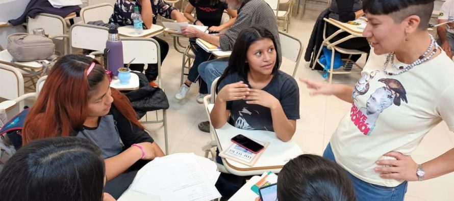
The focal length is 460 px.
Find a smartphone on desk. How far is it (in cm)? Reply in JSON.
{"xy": [247, 143], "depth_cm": 196.8}
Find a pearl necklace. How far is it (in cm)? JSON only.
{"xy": [413, 63], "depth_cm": 151.1}
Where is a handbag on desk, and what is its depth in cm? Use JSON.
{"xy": [30, 47], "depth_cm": 286.0}
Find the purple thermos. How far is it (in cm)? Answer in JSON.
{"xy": [114, 52], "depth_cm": 251.2}
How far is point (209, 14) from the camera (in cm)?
394.7
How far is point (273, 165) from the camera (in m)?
1.88
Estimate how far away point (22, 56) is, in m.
2.87
